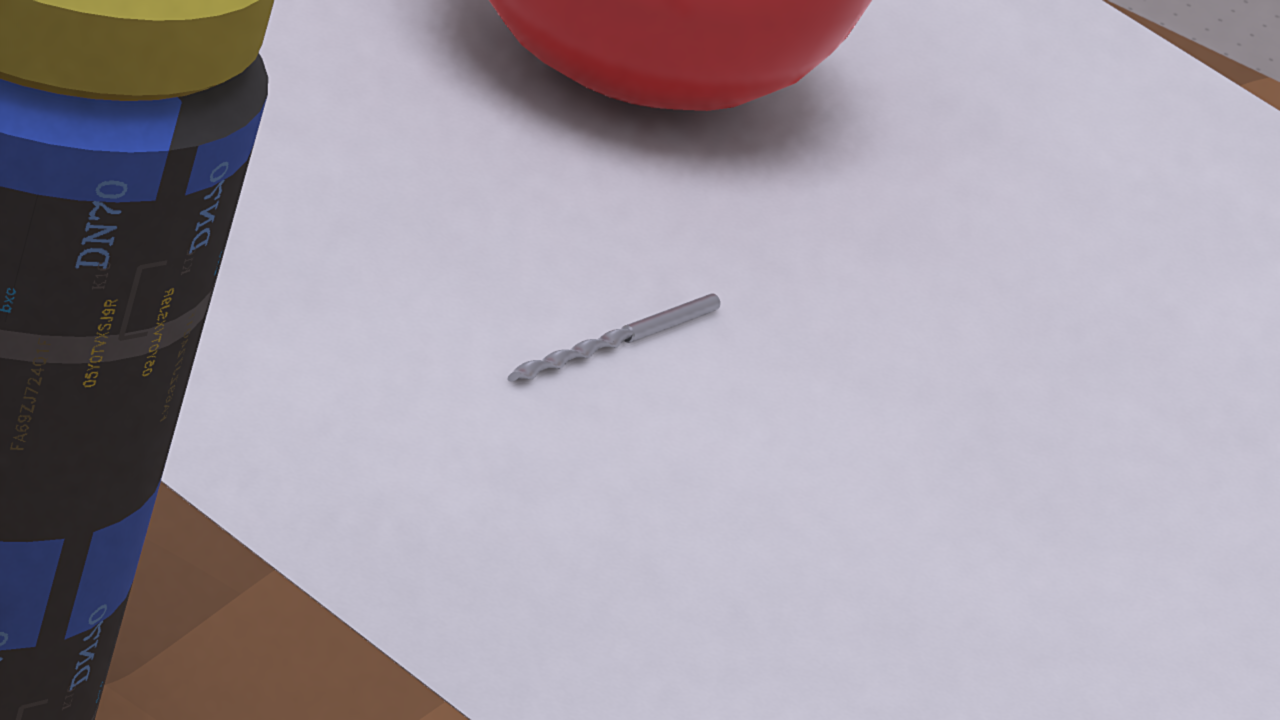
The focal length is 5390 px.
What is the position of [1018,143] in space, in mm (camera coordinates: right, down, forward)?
(74, -42, 1048)

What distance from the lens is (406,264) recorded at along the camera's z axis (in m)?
0.934

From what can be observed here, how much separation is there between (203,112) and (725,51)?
29.0 centimetres

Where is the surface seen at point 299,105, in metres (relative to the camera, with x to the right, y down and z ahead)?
(-0.062, -0.046, 0.975)

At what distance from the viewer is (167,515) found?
84.0 centimetres

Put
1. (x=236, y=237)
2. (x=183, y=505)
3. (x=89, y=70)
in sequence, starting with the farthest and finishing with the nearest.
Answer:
(x=236, y=237) → (x=183, y=505) → (x=89, y=70)

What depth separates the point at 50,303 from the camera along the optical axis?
0.700m

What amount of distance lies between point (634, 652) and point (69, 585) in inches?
5.43

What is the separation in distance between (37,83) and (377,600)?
169 mm

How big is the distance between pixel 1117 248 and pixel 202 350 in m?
0.210

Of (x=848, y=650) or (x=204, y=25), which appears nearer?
(x=204, y=25)

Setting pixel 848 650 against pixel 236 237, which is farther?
pixel 236 237

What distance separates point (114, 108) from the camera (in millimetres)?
692

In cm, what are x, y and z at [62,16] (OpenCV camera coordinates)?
(-7.3, -4.3, 68.2)

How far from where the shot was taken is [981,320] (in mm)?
977

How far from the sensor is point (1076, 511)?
0.924 m

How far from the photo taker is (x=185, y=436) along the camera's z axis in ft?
2.828

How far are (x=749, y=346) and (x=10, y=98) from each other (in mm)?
275

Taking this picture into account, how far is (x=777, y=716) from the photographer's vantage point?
33.01 inches

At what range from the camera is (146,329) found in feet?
2.334

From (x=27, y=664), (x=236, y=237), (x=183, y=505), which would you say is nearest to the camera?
(x=27, y=664)

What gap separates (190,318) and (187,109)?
0.113ft
